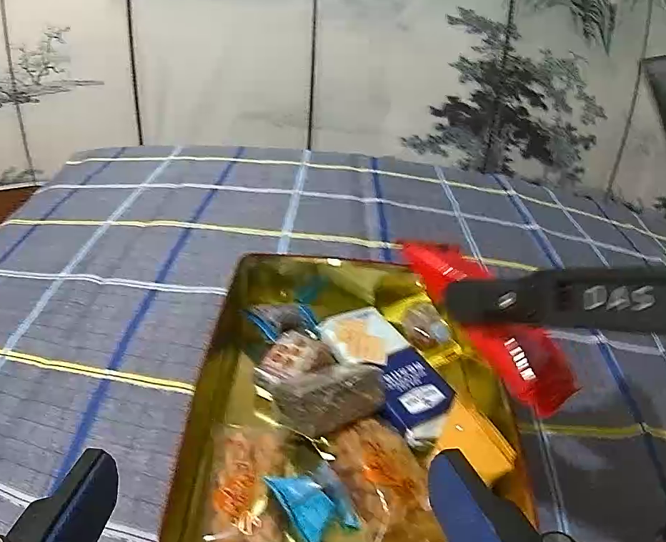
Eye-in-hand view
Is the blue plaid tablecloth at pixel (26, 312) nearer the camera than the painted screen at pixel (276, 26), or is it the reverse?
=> blue plaid tablecloth
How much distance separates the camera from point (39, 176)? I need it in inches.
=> 50.5
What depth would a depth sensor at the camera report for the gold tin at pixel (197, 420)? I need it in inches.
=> 8.6
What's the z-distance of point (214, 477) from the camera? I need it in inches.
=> 8.2
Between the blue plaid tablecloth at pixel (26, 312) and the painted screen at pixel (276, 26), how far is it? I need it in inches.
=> 38.4
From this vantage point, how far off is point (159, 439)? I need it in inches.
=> 9.5
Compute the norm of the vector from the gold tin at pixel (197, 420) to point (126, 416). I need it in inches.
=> 2.8
